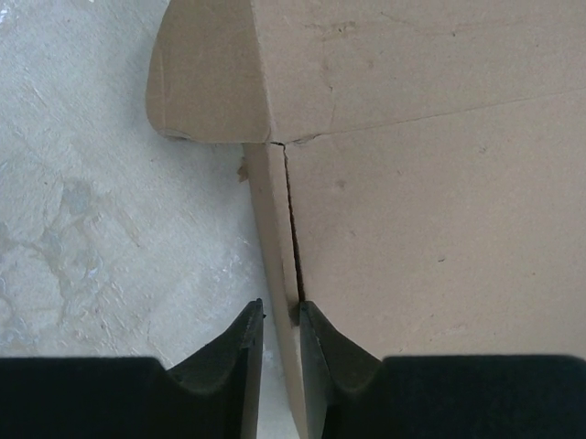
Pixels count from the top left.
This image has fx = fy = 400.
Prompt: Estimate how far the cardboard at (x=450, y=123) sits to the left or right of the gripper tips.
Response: 2.4 inches right

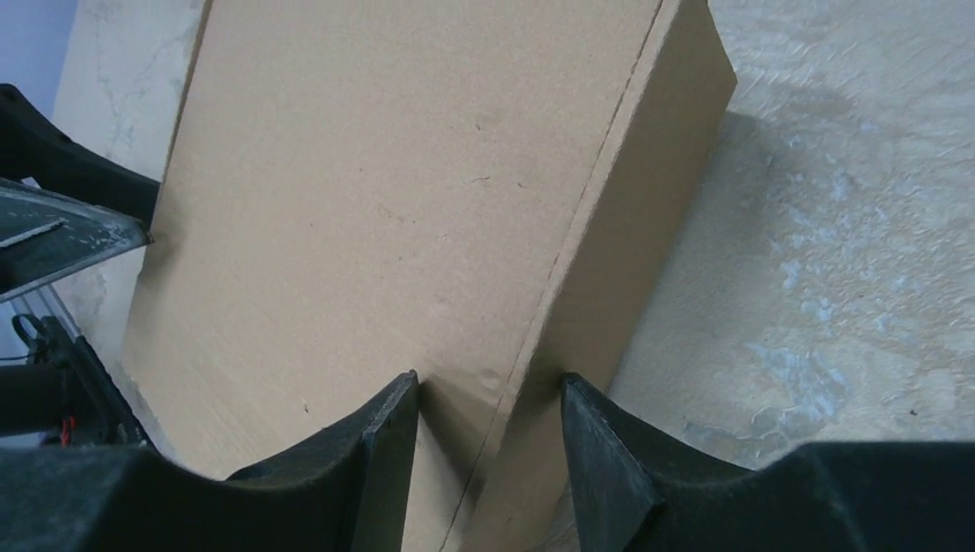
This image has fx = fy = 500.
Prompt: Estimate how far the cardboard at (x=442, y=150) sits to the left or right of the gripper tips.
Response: 0.6 inches left

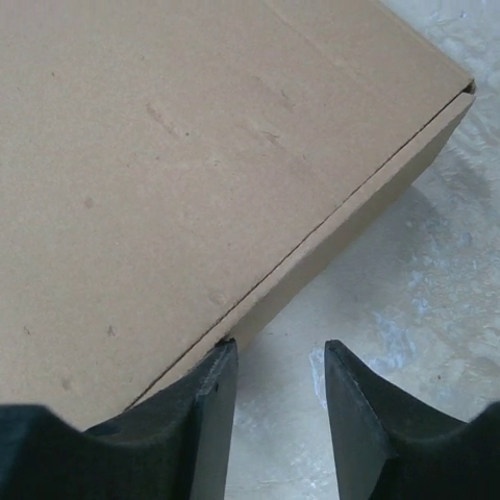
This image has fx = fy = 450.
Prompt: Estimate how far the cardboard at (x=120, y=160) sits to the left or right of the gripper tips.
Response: 2.2 inches left

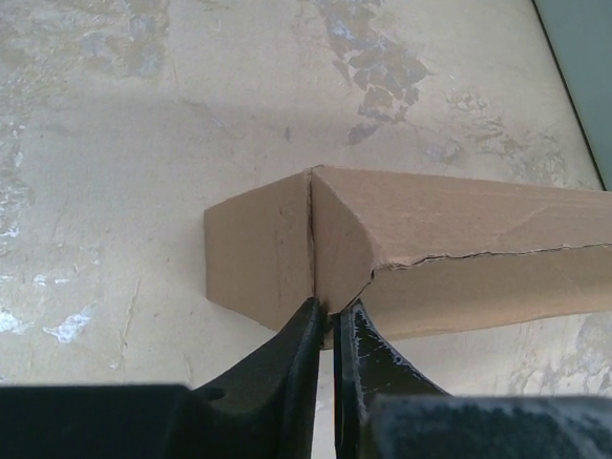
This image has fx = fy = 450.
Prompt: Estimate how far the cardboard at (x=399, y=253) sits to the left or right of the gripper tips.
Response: 0.7 inches right

